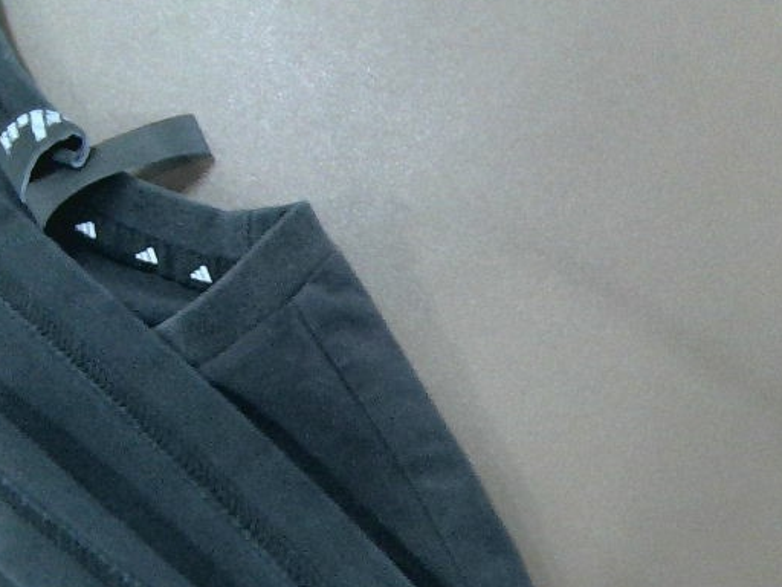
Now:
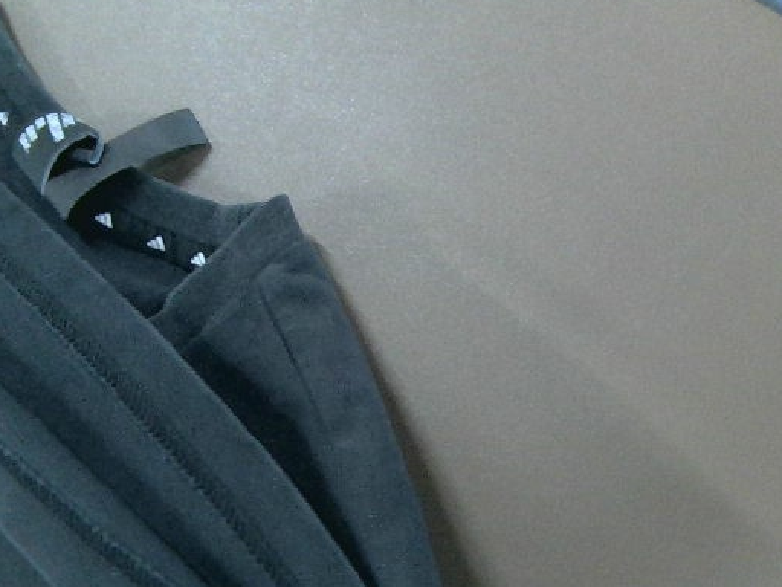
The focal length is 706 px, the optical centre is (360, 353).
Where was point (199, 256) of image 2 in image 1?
[201, 270]
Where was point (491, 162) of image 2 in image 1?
[543, 173]
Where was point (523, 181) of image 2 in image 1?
[581, 194]
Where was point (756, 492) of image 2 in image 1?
out of view
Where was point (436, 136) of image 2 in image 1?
[479, 144]
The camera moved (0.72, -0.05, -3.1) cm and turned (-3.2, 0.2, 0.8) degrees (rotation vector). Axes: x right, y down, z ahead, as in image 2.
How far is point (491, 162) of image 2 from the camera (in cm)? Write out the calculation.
In image 1: (543, 173)
Lens distortion: small
Corrected for the turn = (543, 173) rotated by (3.2, -0.2, -0.8) degrees = (540, 128)
Disparity in x = 540 - 491 = 49 px
Pixels from centre = 540 - 360 = 180 px
Depth = (focal length * move right - pixels from centre * move ahead) / disparity = (706 * 0.72 - 180 * (-3.1)) / 49 = (508.32 - (-558)) / 49 = 1066.32 / 49 = 21.8 cm
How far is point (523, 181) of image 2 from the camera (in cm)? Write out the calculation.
In image 1: (581, 194)
Lens distortion: small
Corrected for the turn = (581, 194) rotated by (3.2, -0.2, -0.8) degrees = (579, 149)
Disparity in x = 579 - 523 = 56 px
Pixels from centre = 579 - 360 = 219 px
Depth = (focal length * move right - pixels from centre * move ahead) / disparity = (706 * 0.72 - 219 * (-3.1)) / 56 = (508.32 - (-678.9)) / 56 = 1187.22 / 56 = 21.2 cm
